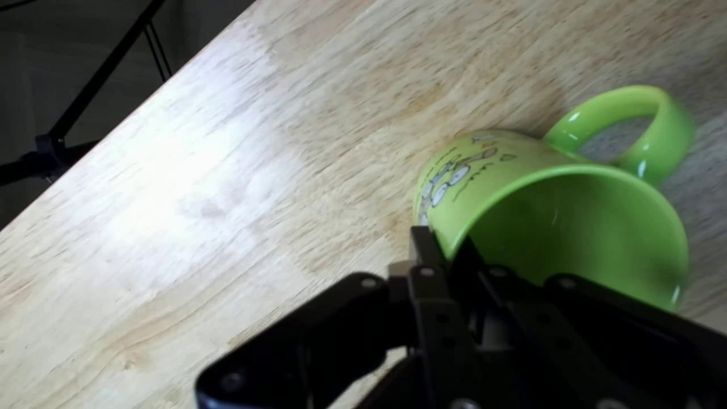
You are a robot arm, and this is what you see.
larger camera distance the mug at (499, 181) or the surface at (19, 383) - The surface at (19, 383).
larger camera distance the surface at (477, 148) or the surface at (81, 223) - The surface at (81, 223).
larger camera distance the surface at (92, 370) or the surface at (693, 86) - The surface at (92, 370).
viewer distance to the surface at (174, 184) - 9.4 inches.
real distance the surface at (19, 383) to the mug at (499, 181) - 13.5 inches.
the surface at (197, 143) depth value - 9.1 inches.
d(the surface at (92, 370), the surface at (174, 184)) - 5.9 inches.
